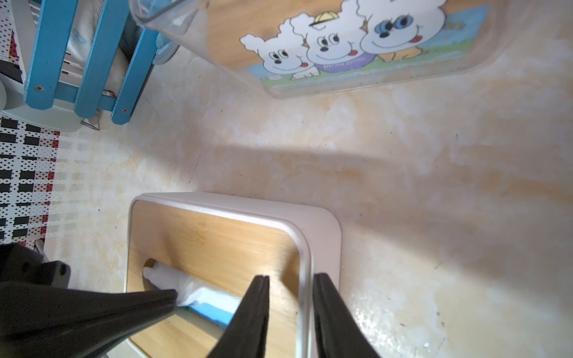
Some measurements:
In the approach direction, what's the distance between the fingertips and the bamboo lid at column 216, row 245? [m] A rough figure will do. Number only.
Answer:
0.03
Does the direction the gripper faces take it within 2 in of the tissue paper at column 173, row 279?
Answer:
no
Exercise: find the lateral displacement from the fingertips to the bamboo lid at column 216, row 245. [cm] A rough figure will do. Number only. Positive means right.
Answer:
-5
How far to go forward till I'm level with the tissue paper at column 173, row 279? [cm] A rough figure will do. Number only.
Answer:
3
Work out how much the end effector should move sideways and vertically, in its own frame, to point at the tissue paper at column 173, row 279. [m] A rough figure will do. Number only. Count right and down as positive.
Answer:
-0.08, 0.04
